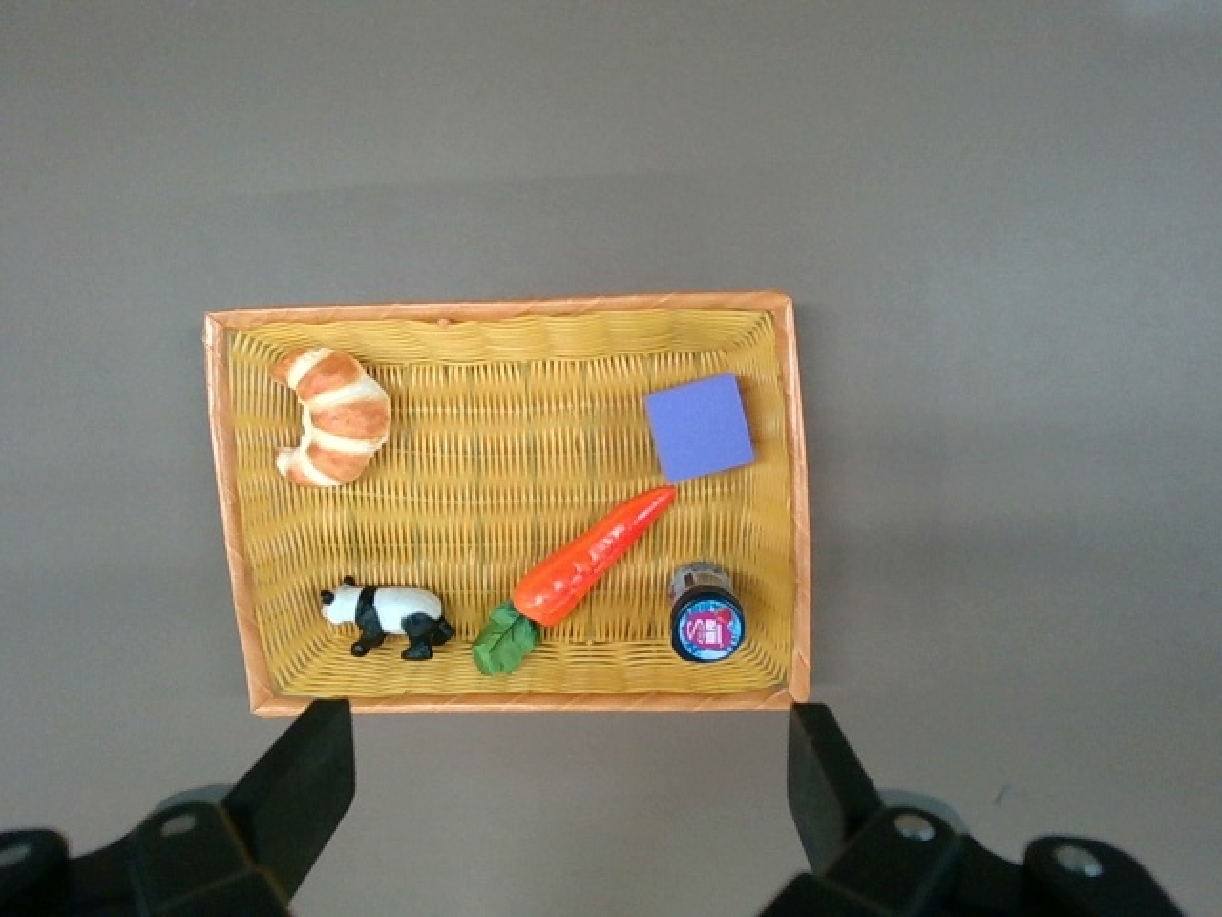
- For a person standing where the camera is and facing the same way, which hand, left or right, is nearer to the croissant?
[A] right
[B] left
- [B] left
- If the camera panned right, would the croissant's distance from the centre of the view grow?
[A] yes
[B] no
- [A] yes
